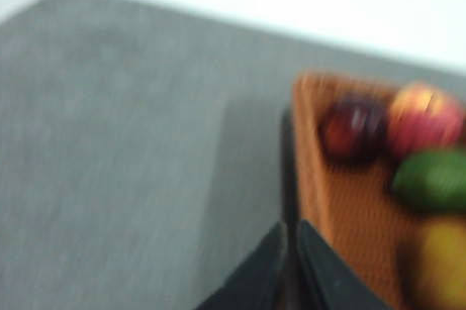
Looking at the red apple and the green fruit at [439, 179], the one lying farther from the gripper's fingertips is the red apple.
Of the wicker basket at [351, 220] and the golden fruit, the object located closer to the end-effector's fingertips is the golden fruit.
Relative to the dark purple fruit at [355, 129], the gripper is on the left.
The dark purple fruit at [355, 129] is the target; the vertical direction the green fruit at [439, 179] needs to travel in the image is up.
